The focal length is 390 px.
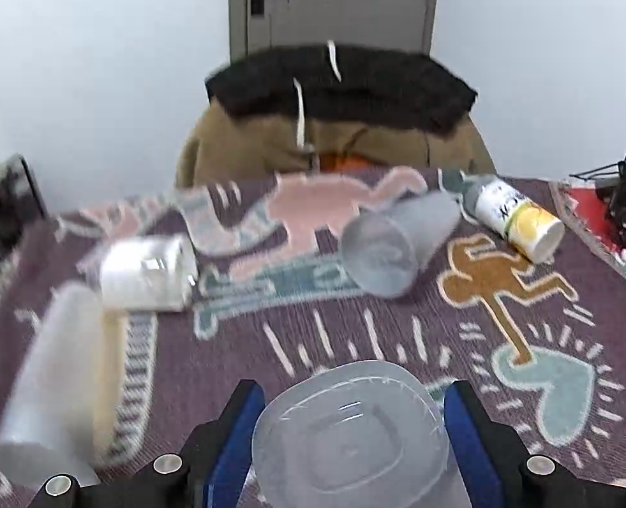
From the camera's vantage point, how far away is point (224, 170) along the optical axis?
0.678m

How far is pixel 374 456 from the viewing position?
0.086 m

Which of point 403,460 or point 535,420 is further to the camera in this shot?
point 535,420

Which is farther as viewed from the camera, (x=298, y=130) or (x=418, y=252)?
(x=298, y=130)

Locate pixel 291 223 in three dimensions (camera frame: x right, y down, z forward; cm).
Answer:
(-2.6, -3.8, 48.6)

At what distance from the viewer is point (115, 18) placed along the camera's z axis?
1238 mm

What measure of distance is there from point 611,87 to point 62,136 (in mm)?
2039

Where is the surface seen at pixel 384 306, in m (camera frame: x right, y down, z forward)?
(0.070, 0.052, 0.380)

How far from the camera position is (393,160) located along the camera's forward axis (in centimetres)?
68.5

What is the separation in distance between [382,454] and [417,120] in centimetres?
64.7

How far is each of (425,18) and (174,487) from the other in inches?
75.25

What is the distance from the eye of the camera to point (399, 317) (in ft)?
1.206

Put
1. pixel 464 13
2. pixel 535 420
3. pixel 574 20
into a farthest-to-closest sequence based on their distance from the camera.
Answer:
pixel 464 13
pixel 574 20
pixel 535 420

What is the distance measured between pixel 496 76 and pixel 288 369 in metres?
1.334

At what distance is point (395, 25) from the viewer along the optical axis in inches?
59.80

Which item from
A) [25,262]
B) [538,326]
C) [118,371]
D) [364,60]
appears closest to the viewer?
[118,371]

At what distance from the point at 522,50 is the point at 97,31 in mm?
1596

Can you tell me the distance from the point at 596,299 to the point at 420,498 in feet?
1.423

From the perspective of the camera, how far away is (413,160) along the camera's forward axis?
664 mm

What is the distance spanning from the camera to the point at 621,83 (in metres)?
0.691

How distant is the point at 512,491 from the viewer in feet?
0.199

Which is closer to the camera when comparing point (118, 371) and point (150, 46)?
point (118, 371)

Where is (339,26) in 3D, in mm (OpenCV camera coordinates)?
(89, -985, 1488)
